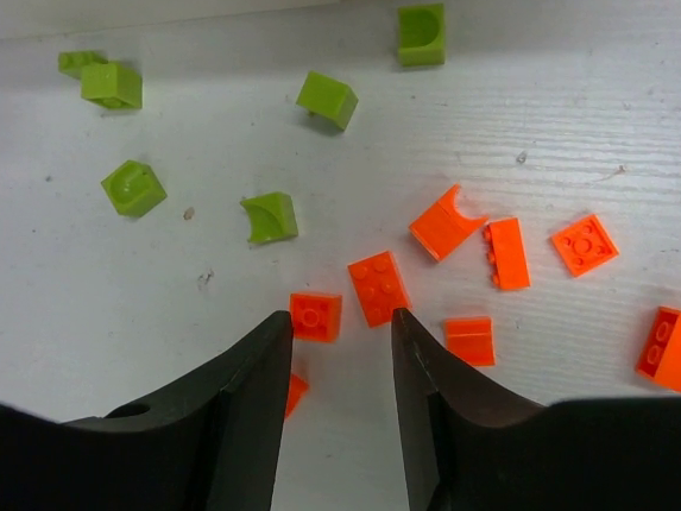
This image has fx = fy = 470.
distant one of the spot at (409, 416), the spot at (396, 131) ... the spot at (396, 131)
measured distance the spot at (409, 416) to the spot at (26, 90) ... 0.22 meters
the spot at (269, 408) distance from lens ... 0.11 meters
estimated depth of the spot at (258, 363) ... 0.10 meters
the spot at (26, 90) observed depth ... 0.21 meters
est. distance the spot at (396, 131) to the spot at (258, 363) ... 0.11 meters
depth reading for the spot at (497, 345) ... 0.16 meters
